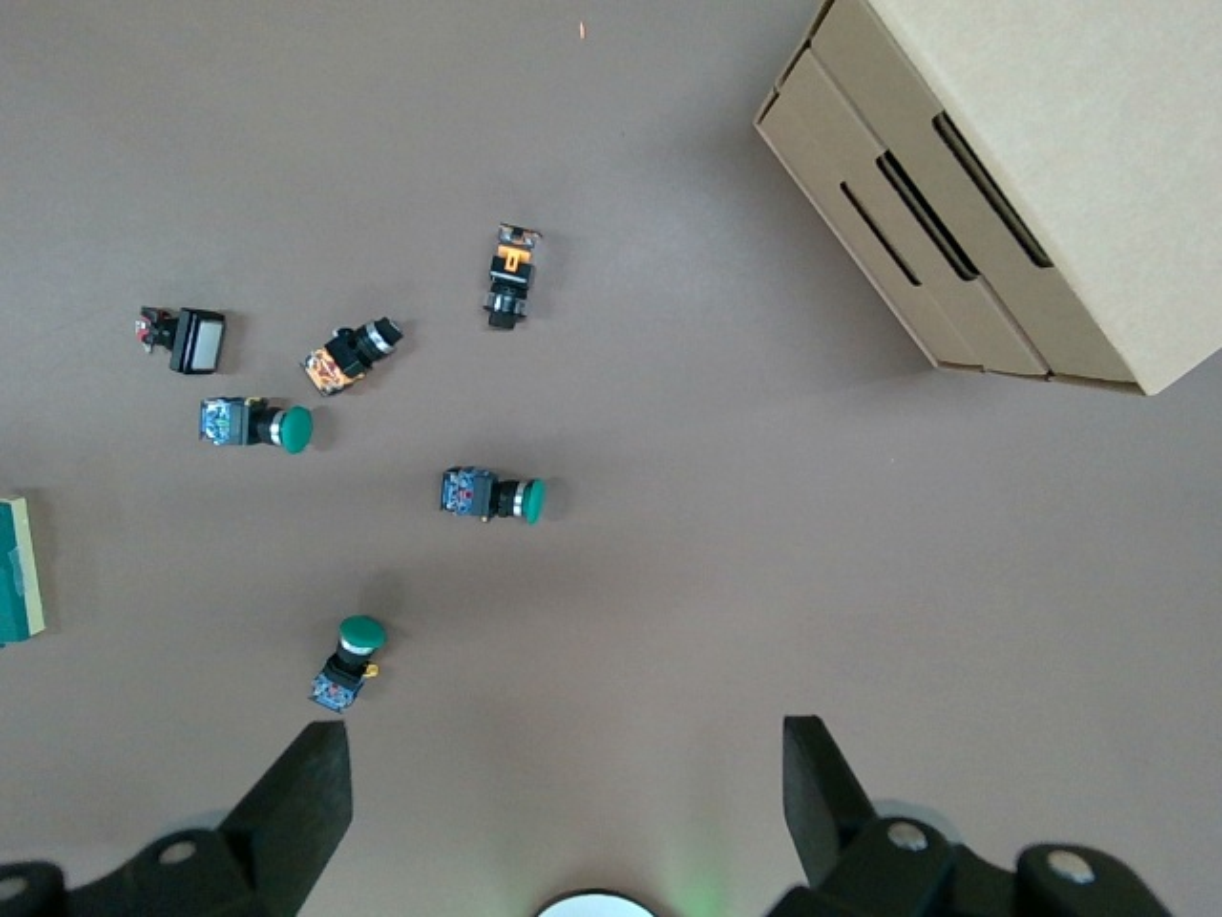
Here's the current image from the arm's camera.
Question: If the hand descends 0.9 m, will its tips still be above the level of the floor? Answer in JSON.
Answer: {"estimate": false}

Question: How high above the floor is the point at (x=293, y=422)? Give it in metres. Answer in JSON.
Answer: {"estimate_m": 0.025}

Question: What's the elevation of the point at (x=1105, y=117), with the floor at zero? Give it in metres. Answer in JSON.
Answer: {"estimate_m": 0.250}

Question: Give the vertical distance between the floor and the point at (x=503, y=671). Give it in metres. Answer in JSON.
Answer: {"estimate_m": 0.000}

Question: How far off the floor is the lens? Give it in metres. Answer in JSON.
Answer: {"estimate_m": 0.596}

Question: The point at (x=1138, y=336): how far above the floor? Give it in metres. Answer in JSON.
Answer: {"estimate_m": 0.250}

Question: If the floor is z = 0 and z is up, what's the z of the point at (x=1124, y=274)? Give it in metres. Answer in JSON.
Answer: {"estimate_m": 0.250}

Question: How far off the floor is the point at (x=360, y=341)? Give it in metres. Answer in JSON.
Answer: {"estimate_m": 0.025}

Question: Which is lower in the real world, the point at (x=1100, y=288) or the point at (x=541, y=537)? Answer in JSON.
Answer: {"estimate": "point at (x=541, y=537)"}

